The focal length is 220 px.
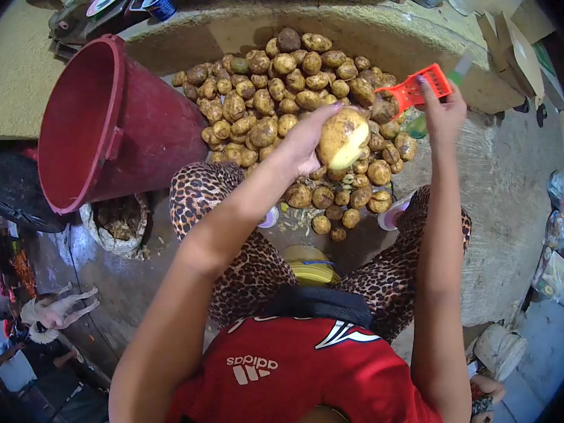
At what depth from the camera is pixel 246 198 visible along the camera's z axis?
288mm

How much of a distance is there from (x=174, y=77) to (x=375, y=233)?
3.433ft

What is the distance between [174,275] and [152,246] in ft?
2.420

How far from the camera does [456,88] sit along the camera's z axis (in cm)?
18.9

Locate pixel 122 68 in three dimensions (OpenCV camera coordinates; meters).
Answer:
(-0.297, -0.271, 0.259)

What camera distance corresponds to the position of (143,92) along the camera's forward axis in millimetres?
347

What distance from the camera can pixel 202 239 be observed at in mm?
280

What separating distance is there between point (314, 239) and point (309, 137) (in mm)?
563

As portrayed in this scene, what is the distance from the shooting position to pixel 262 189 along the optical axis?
11.42 inches

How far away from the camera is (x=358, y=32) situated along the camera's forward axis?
43.6 cm

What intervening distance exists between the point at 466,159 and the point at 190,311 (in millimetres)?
1001

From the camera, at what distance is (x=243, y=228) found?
302mm

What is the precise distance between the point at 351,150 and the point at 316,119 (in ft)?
0.202

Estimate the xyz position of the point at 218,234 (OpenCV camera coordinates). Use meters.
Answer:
(-0.084, 0.031, 0.280)

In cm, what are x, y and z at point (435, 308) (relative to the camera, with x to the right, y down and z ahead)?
(23.0, 14.4, 24.1)

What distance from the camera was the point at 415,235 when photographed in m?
0.354

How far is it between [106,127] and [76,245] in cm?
119.6

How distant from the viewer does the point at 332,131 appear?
0.271 m
